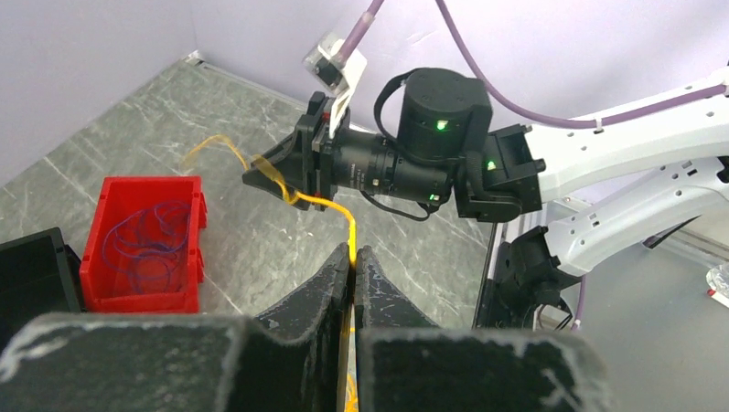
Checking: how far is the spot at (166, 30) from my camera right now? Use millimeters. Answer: I'd estimate 749 millimeters.
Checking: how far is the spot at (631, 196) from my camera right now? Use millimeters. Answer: I'd estimate 426 millimeters.
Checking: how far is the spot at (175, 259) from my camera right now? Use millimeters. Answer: I'd estimate 551 millimeters.
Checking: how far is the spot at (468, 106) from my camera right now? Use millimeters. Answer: I'd estimate 298 millimeters.
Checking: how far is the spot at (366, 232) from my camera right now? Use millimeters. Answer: I'd estimate 644 millimeters.
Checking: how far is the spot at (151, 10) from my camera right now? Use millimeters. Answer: I'd estimate 698 millimeters.
